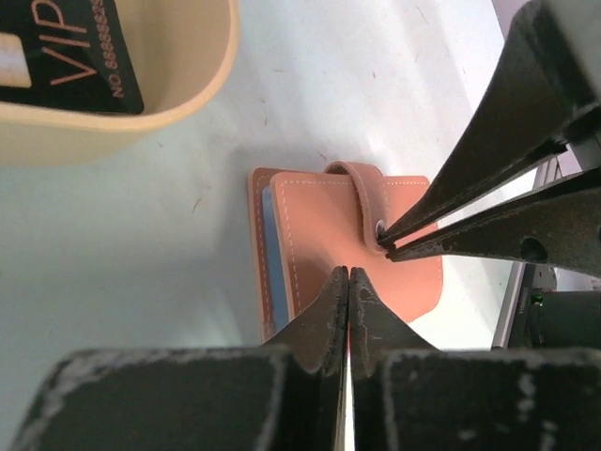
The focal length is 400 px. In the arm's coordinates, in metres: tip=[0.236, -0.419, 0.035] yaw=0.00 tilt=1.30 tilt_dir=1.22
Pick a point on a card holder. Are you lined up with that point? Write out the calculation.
Card holder: pixel (316, 211)
Spot straight below the gripper: (349, 274)
Error right in the image: about -0.012 m
Error up in the image: about 0.023 m
Image right, in the arm's axes = (cos(yaw), sin(yaw)) = (cos(0.00), sin(0.00)) = (1.000, 0.000)
Image up, in the arm's axes = (-sin(yaw), cos(yaw)) = (0.000, 1.000)
Move = error right * image right + error up * image up = -0.012 * (1.000, 0.000) + 0.023 * (0.000, 1.000) = (-0.012, 0.023) m
Goal = tip + move = (0.236, -0.419) + (-0.012, 0.023) = (0.224, -0.396) m
Distance to move = sqrt((-0.012)^2 + 0.023^2) = 0.026 m
Lined up (within 0.02 m)? 0.026 >= 0.02, so no
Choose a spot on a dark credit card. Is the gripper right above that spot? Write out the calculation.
Dark credit card: pixel (39, 49)
Spot straight below the gripper: (349, 274)
Error right in the image: about -0.099 m
Error up in the image: about 0.040 m
Image right, in the arm's axes = (cos(yaw), sin(yaw)) = (cos(0.00), sin(0.00)) = (1.000, 0.000)
Image up, in the arm's axes = (-sin(yaw), cos(yaw)) = (0.000, 1.000)
Move = error right * image right + error up * image up = -0.099 * (1.000, 0.000) + 0.040 * (0.000, 1.000) = (-0.099, 0.040) m
Goal = tip + move = (0.236, -0.419) + (-0.099, 0.040) = (0.137, -0.379) m
Distance to move = sqrt((-0.099)^2 + 0.040^2) = 0.107 m
Lined up (within 0.02 m)? 0.107 >= 0.02, so no
